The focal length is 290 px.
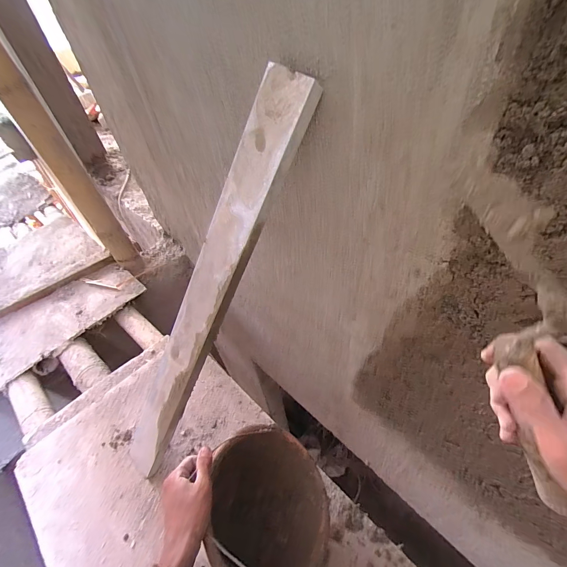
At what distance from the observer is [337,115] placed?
364 millimetres

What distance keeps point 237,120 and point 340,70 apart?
9.31 inches

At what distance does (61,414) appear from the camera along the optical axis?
2.576 ft

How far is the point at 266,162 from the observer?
1.271ft

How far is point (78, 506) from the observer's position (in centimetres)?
63.1

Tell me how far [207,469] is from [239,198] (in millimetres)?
393

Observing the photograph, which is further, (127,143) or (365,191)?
(127,143)

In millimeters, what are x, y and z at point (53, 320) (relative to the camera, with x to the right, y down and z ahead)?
(-795, 128, 1002)

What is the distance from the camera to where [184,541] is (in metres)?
0.358

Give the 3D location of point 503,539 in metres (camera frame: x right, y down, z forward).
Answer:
(0.541, 0.629, 0.713)

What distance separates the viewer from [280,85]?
363 mm

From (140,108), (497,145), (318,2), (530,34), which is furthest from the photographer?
(140,108)

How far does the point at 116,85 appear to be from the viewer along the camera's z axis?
0.788 m

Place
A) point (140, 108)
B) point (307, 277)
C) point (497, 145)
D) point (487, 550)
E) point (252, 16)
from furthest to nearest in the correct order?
point (487, 550) → point (140, 108) → point (307, 277) → point (252, 16) → point (497, 145)

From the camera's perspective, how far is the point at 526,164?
26.4 centimetres

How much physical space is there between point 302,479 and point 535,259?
1.791ft

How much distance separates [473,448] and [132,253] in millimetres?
1271

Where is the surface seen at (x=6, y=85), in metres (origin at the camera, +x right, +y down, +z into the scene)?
(-0.704, -0.503, 0.737)

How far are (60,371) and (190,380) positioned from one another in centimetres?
73.3

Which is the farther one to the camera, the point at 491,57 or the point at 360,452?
the point at 360,452

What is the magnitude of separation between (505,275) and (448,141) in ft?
0.550

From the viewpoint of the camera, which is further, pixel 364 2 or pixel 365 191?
pixel 365 191

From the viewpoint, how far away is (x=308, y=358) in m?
0.931
